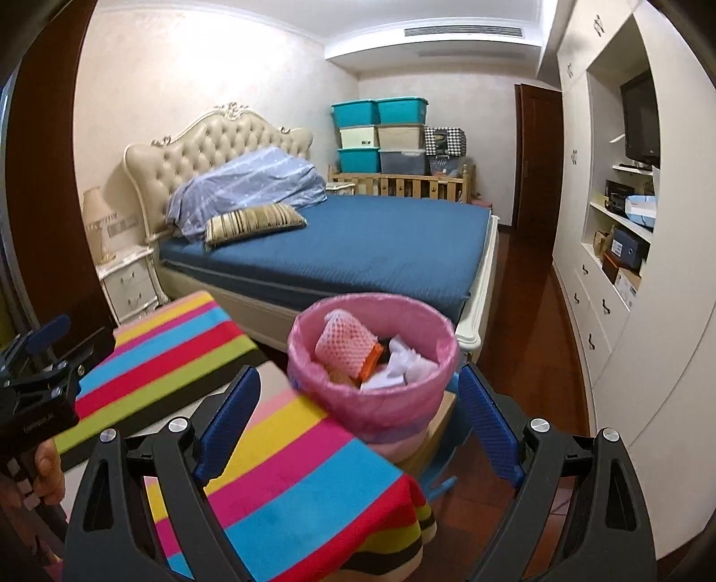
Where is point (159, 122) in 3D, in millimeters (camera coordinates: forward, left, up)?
(1368, 1534, 1328)

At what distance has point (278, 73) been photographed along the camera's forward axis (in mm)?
2191

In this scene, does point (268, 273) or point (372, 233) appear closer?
point (268, 273)

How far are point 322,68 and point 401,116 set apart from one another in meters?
1.357

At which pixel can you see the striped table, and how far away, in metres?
[291,469], 0.228 metres

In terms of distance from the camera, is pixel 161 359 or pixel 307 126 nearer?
pixel 161 359

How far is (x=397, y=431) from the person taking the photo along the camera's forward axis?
12.50 inches

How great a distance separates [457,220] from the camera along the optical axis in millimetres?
1541

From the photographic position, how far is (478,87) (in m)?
2.713

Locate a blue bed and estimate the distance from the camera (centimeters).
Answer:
[358,250], 111.7 centimeters

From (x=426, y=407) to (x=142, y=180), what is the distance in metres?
2.111

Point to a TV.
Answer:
[640,120]

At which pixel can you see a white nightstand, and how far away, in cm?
(130,281), 125.0 cm

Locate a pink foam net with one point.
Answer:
[344, 349]

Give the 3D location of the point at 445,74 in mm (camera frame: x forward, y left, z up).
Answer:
(2824, -1198, 3133)

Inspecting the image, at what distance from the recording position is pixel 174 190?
62.80 inches

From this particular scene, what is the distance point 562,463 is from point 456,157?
3232mm

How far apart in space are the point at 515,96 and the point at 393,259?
350.5 cm

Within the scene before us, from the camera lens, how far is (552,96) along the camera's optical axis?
6.928 ft

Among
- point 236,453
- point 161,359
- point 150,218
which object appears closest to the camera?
point 236,453

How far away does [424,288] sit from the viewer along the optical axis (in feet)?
2.709

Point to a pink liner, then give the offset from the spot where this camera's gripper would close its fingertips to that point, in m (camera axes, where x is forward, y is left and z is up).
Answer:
[381, 408], offset (0.157, -0.021, -0.087)

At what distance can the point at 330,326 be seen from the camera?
1.382 ft
